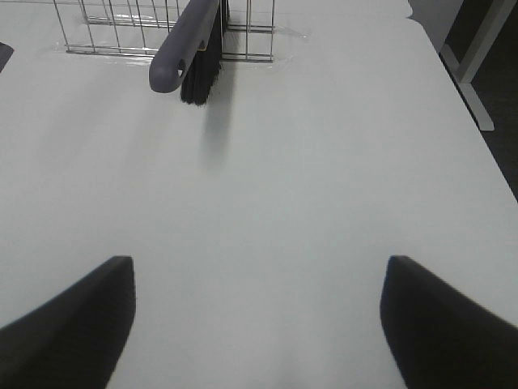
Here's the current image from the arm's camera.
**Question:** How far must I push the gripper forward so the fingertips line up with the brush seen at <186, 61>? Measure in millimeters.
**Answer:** 320 millimeters

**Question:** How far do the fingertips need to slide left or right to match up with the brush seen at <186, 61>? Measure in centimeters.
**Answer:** left 6.6 centimeters

